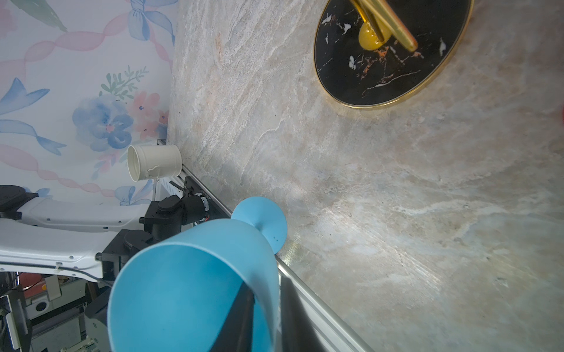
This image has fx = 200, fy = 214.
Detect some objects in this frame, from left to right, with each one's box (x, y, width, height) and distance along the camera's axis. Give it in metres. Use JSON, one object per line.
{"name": "white cup", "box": [127, 145, 55, 37], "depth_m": 0.510}
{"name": "black marble round tray", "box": [314, 0, 159, 108], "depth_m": 0.240}

